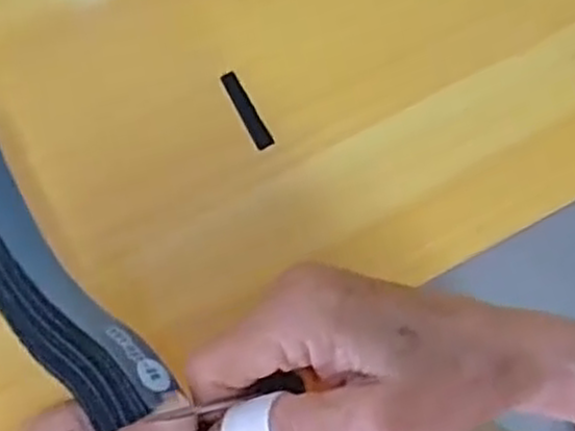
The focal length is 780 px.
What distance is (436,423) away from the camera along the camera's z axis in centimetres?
24.4

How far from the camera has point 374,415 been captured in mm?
237

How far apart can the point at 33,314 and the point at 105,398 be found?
0.140 ft

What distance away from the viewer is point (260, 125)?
460 millimetres

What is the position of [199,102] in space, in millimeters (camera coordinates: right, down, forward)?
(-53, -68, 466)

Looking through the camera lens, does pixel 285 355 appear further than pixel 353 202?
No

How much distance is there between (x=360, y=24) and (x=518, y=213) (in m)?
0.150

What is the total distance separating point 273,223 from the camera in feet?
1.444

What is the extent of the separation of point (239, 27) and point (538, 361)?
0.298 metres

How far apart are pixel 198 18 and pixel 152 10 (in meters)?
0.029

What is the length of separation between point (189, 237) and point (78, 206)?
65 millimetres

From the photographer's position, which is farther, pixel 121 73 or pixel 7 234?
pixel 121 73

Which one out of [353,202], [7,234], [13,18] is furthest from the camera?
[13,18]

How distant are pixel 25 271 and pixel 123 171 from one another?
0.178 m

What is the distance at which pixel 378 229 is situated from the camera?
43.7cm

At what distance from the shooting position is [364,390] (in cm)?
23.9

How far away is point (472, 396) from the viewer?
0.247 meters

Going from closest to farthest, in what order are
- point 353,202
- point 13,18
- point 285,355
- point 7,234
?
point 285,355 → point 7,234 → point 353,202 → point 13,18

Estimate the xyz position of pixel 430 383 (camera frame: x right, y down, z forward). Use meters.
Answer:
(0.044, 0.052, 0.243)

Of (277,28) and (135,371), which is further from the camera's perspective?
(277,28)

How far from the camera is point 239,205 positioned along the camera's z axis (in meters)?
0.445

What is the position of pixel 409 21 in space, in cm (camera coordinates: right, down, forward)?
(7.6, -12.1, 48.3)

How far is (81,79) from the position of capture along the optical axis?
1.540 ft
